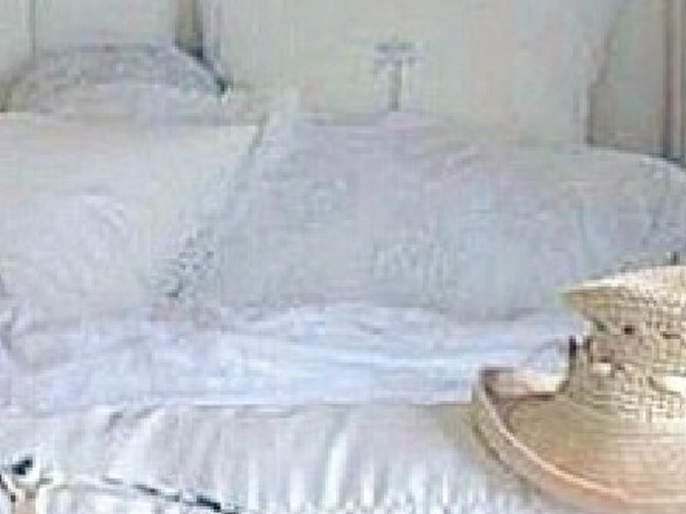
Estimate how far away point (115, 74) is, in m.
3.41
